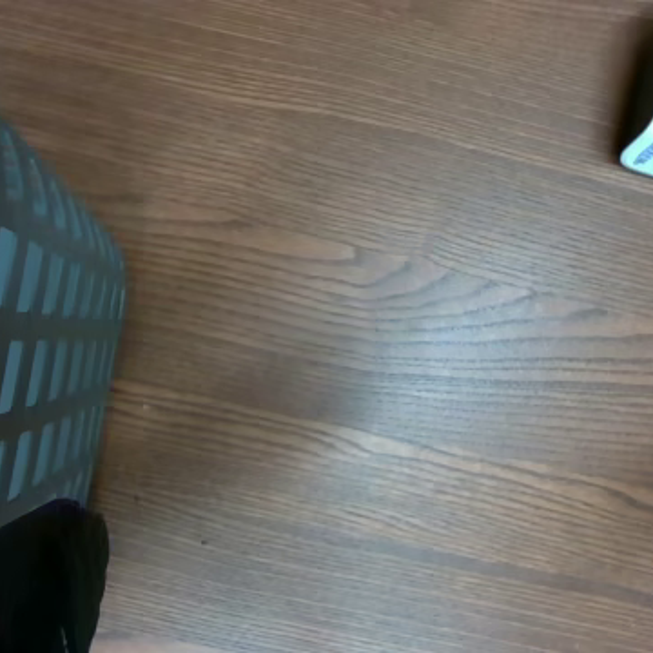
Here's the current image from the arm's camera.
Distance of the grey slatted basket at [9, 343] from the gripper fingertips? Distance is 17.0 cm.
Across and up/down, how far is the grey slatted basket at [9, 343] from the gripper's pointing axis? Go 12.8 cm left and 2.3 cm down.
